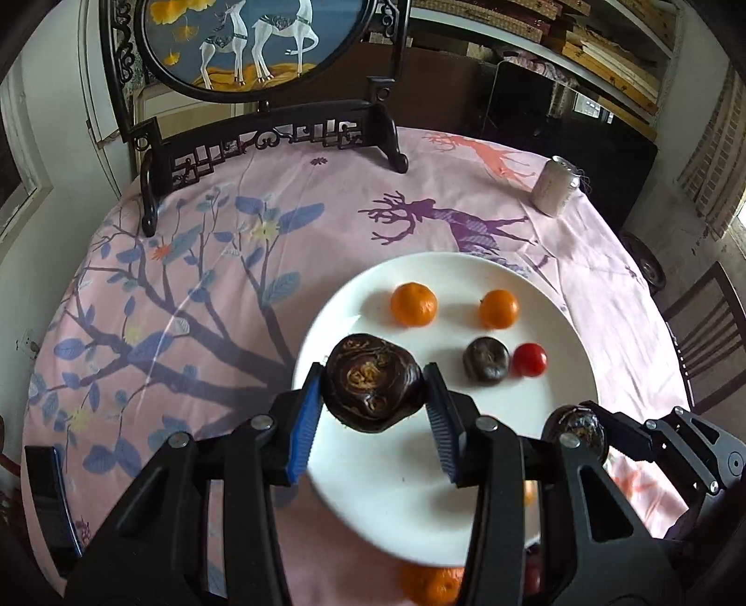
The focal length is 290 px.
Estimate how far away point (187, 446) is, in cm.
6.2
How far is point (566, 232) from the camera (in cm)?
36.4
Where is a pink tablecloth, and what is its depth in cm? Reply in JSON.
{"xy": [325, 219], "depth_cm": 31.1}
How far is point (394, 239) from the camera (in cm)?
30.2
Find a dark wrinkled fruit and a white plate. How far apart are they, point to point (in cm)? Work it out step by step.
Dark wrinkled fruit: at (373, 389), depth ≈ 10.3 cm
White plate: at (325, 475), depth ≈ 14.5 cm
Difference across the image ≈ 7.8 cm
Depth difference = 14.5 - 10.3 = 4.2 cm
Total distance = √(difference across the image² + depth difference²) = √(7.8² + 4.2²) = 8.9 cm
